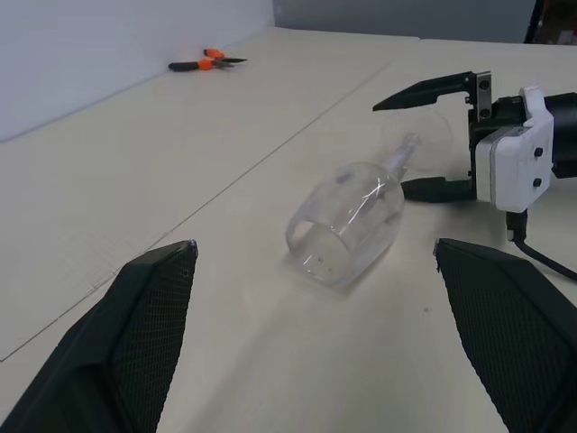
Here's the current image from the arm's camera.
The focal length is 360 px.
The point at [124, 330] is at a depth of 0.06 meters.
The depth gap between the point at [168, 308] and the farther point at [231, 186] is 0.29 meters.
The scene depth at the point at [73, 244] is 0.32 meters.
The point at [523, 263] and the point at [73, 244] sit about 0.35 meters from each other.
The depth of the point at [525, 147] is 0.21 meters.
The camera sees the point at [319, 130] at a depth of 0.44 meters.
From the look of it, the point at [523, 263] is 0.07 meters from the camera.
